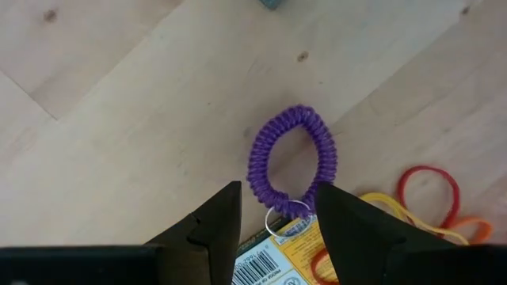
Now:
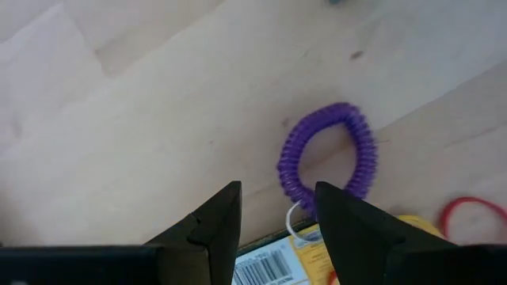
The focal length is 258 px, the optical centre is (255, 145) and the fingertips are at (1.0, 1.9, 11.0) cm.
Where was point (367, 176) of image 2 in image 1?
[329, 171]
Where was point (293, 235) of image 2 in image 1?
[273, 234]
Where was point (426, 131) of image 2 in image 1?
[374, 116]
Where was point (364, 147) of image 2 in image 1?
[324, 144]
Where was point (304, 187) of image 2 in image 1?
[276, 191]
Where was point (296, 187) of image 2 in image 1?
[269, 193]
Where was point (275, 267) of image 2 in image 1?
[263, 265]
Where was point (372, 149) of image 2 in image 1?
[331, 144]
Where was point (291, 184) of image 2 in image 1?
[264, 192]
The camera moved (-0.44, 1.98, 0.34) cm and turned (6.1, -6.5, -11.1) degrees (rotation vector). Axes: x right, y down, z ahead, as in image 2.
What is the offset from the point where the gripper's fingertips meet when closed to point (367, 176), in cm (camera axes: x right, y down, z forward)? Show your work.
Same point in image 1: (329, 171)
Lens distortion: small
Corrected for the turn = (329, 171) rotated by (-6.1, 6.5, 11.1) degrees = (354, 218)
Shift in y = 218 - 176 = 42 px
Pixels from centre = 218 - 145 = 73 px
Depth = (focal length * move down - pixels from centre * move ahead) / shift = (258 * 1.98 - 73 * 0.34) / 42 = (510.84 - 24.82) / 42 = 486.02 / 42 = 11.6 cm
Right of the camera = (x - centre x) * depth / focal length = (367 - 255) * 11.6 / 258 = 5.0 cm
Down from the camera = (y - centre y) * depth / focal length = (176 - 145) * 11.6 / 258 = 1.4 cm
From the fingertips = (right, down, depth) - fingertips = (5.0, 1.4, 11.6) - (1.0, 1.9, 11.0) = (4.0, -0.5, 0.6) cm
Between the fingers? maybe
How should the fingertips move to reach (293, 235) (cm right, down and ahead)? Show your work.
Same point in image 1: (273, 234)
Lens distortion: small
Corrected for the turn = (273, 234) rotated by (-6.1, 6.5, 11.1) degrees = (283, 272)
Shift in y = 272 - 235 = 37 px
Pixels from centre = 272 - 145 = 127 px
Depth = (focal length * move down - pixels from centre * move ahead) / shift = (258 * 1.98 - 127 * 0.34) / 37 = (510.84 - 43.18) / 37 = 467.66 / 37 = 12.6 cm
Right of the camera = (x - centre x) * depth / focal length = (293 - 255) * 12.6 / 258 = 1.9 cm
Down from the camera = (y - centre y) * depth / focal length = (235 - 145) * 12.6 / 258 = 4.4 cm
From the fingertips = (right, down, depth) - fingertips = (1.9, 4.4, 12.6) - (1.0, 1.9, 11.0) = (0.9, 2.5, 1.6) cm
Between the fingers? no
